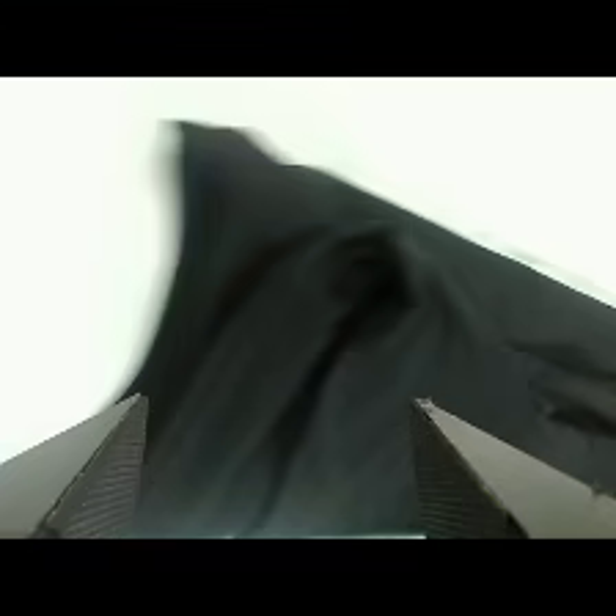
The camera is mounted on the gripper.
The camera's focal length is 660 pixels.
From the surface at (x=188, y=182), how far is the surface at (x=111, y=138), in mm? Reply in plain English. -> ~34 mm
How far is the surface at (x=136, y=180) to the surface at (x=158, y=323), in mm? Reply in plain English. -> Estimated: 58 mm.
Looking at this photo, what's the depth of the surface at (x=136, y=180), in mm? Reply in plain English. -> 244 mm from the camera.
what's the real distance the surface at (x=460, y=166) to the surface at (x=501, y=177)
(Unit: mm) Reply in plain English. -> It comes to 35 mm.
Find the distance between the surface at (x=158, y=323) and the camera. (Unit: mm) Reply in plain English. -> Roughly 267 mm.
